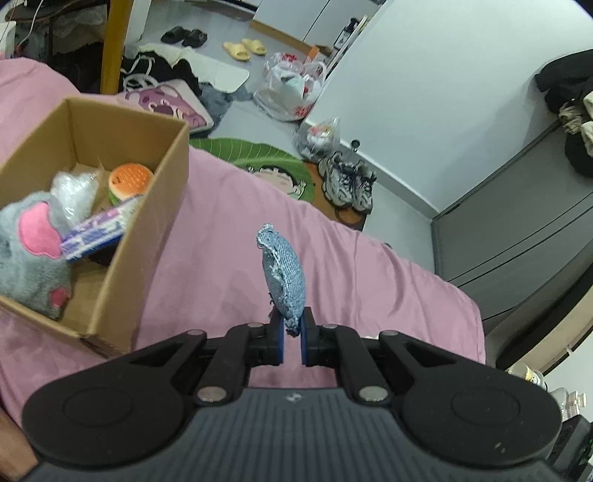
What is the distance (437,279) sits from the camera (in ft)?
1.368

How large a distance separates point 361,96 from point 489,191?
0.745m

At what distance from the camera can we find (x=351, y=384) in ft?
0.213

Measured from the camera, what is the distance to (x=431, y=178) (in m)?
1.199

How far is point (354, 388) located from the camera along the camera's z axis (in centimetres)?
6.2

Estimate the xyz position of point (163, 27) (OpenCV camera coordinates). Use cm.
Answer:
(-83.2, -141.8, 119.7)

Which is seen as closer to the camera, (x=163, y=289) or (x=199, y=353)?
(x=199, y=353)

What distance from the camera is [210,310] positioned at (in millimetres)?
244

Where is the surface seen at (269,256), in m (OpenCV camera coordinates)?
(-0.010, 0.004, 0.123)

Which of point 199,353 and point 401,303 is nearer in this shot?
point 199,353

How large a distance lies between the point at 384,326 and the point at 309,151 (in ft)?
2.969

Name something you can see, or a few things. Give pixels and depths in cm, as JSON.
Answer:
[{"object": "denim pouch", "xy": [283, 274], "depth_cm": 12.1}, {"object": "pink bed sheet", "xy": [230, 230], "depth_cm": 29.1}, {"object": "cardboard box", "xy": [155, 207], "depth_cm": 18.1}, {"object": "white plastic bag", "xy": [289, 92], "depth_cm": 100.9}, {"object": "green mat", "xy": [256, 158], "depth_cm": 98.3}]

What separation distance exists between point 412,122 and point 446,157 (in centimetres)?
23.8

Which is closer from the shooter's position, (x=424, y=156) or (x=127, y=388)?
(x=127, y=388)

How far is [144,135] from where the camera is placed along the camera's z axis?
214 millimetres

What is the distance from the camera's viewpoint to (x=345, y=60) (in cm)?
89.6

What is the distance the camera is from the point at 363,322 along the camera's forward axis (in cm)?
30.8

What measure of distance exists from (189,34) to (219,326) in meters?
1.666
